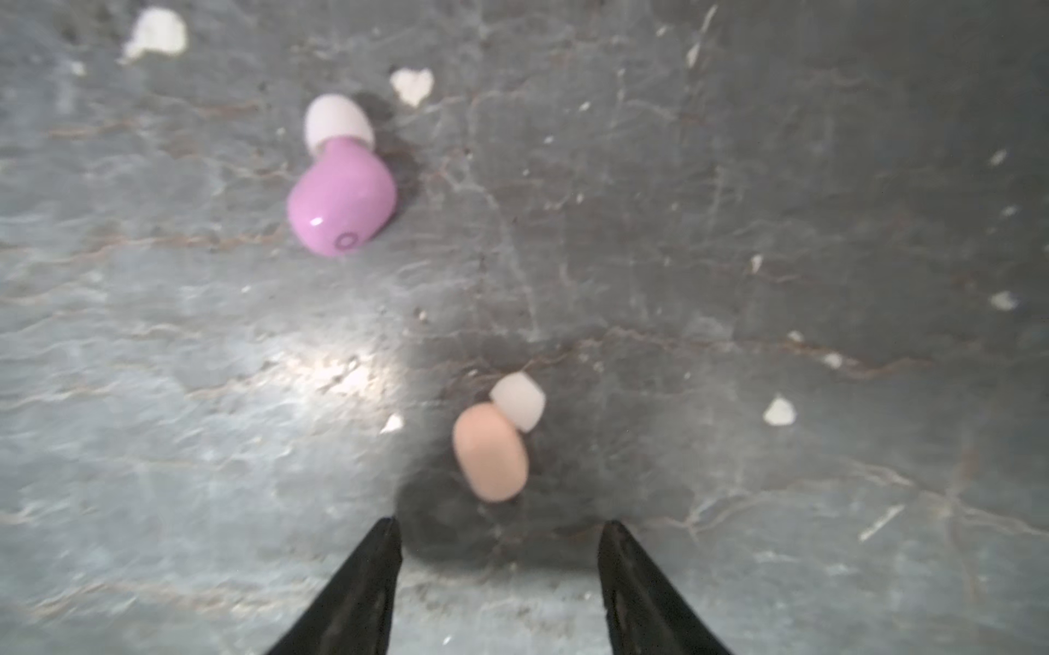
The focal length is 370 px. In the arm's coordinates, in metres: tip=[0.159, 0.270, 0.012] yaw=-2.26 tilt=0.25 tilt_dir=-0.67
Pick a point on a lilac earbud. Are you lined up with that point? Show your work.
Lilac earbud: pixel (344, 196)
Going straight down, the gripper lands at: (508, 526)
Offset right in the picture ≈ -0.030 m
Offset up in the picture ≈ 0.077 m
Picture right, in the arm's axes = (cos(yaw), sin(yaw)) = (cos(-2.26), sin(-2.26)) = (-0.636, -0.772)
Picture up, in the arm's axes = (-sin(yaw), cos(yaw)) = (0.772, -0.636)
Move = offset right × picture right + offset up × picture up = -0.030 × (-0.636, -0.772) + 0.077 × (0.772, -0.636) = (0.079, -0.026) m
Target = tip + move = (0.159, 0.270) + (0.079, -0.026) = (0.238, 0.244) m
Distance to move = √(0.079² + (-0.026)²) = 0.083 m
Lined up (within 0.02 m)? 0.083 ≥ 0.02, so no
